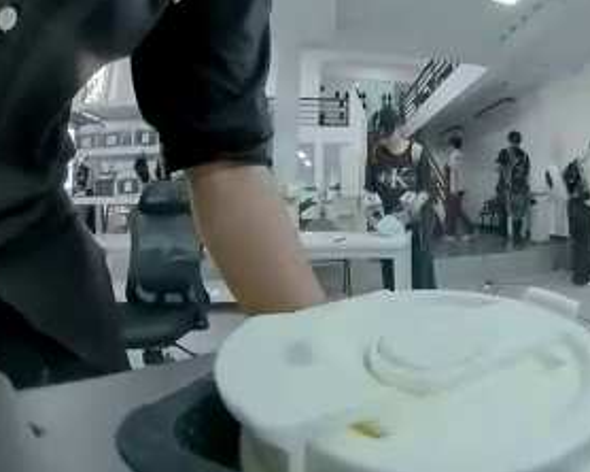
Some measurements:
Comparing point (151, 290) with point (563, 52), the nearer to the camera is point (151, 290).
The estimated depth of point (448, 37) from the camera is three hundred one centimetres.
The camera depth at point (457, 279) is three hundred twenty centimetres.
From the camera's viewpoint, the farther of point (276, 90) and point (230, 113) is point (276, 90).
